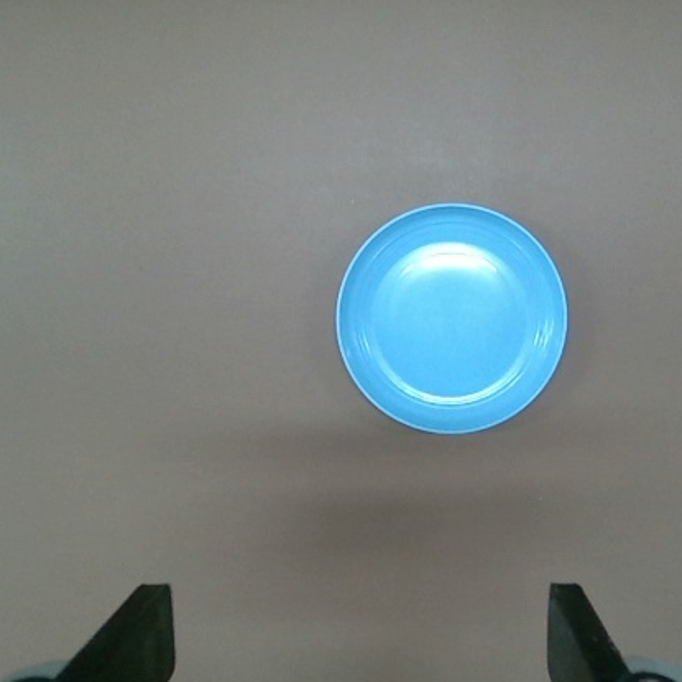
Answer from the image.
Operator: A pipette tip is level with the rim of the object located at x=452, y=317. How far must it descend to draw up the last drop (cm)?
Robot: 1.8 cm
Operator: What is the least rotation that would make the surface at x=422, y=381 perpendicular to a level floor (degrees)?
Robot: 87°
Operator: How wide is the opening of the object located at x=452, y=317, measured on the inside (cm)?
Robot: 18.4 cm
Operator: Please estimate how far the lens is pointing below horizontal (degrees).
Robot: 81°
